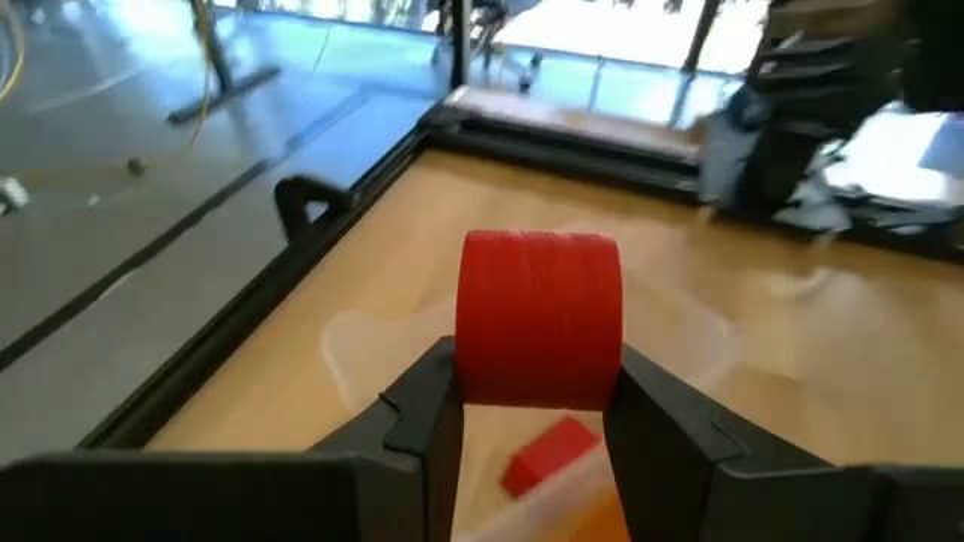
What is the longest dimension of the small red block at (x=567, y=438)? Tell me briefly. Answer: The object referred to as the small red block at (x=567, y=438) is roughly 0.057m long.
Tell me how wide the small red block at (x=567, y=438) is. Tell me briefly. Answer: To grasp the small red block at (x=567, y=438), the gripper must open about 0.020m.
